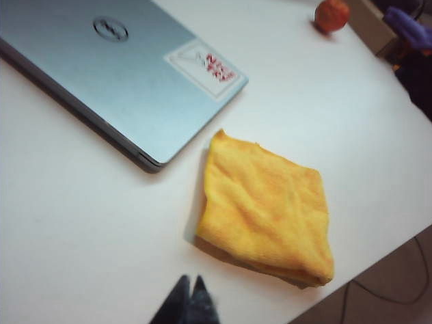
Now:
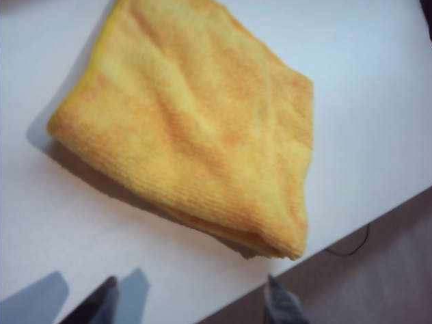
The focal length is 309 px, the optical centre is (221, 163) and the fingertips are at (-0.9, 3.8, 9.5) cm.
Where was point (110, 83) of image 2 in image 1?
[215, 204]
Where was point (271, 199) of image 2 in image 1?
[307, 248]
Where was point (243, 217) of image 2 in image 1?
[293, 260]
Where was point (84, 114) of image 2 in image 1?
[211, 222]
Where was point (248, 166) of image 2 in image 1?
[290, 231]
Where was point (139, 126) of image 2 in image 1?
[231, 222]
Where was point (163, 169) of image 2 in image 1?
[247, 242]
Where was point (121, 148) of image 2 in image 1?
[228, 235]
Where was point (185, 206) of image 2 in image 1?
[262, 259]
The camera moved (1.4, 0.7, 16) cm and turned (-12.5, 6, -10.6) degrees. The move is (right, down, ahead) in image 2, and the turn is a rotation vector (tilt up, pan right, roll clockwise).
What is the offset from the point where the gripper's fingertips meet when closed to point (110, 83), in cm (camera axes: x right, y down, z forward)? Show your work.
Same point in image 1: (215, 204)
Lens distortion: small
Without the rotation = (215, 204) rotated by (12.5, -6, 10.6) degrees = (181, 132)
Disparity in x = 181 - 110 = 71 px
Pixels from centre = 181 - 221 = -40 px
Depth = (focal length * move right - pixels from centre * move ahead) / disparity = (309 * 1.4 - (-40) * 16) / 71 = (432.6 - (-640)) / 71 = 1072.6 / 71 = 15.1 cm
Right of the camera = (x - centre x) * depth / focal length = (110 - 221) * 15.1 / 309 = -5.4 cm
Down from the camera = (y - centre y) * depth / focal length = (83 - 163) * 15.1 / 309 = -3.9 cm
From the fingertips = (right, down, depth) - fingertips = (-5.4, -3.9, 15.1) - (-0.9, 3.8, 9.5) = (-4.5, -7.7, 5.6) cm
If I closed now, would that point be between the fingertips? no
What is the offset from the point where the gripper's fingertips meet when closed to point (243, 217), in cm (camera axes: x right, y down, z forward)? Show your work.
Same point in image 1: (293, 260)
Lens distortion: small, but the point shifts too little to triangulate reliably
Estimated depth: about 16.1 cm
Right of the camera = (x - centre x) * depth / focal length = (243 - 221) * 16.1 / 309 = 1.1 cm
Down from the camera = (y - centre y) * depth / focal length = (217 - 163) * 16.1 / 309 = 2.8 cm
From the fingertips = (right, down, depth) - fingertips = (1.1, 2.8, 16.1) - (-0.9, 3.8, 9.5) = (2.0, -1.0, 6.6) cm
If I closed now, would that point be between the fingertips? no
